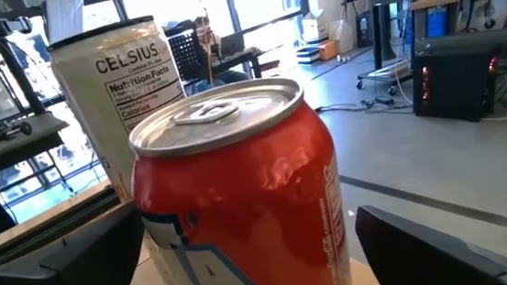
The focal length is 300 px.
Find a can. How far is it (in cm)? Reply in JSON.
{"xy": [236, 181], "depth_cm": 7.2}
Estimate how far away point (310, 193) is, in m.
0.08
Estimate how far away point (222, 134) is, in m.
0.07
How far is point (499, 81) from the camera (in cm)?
237.6
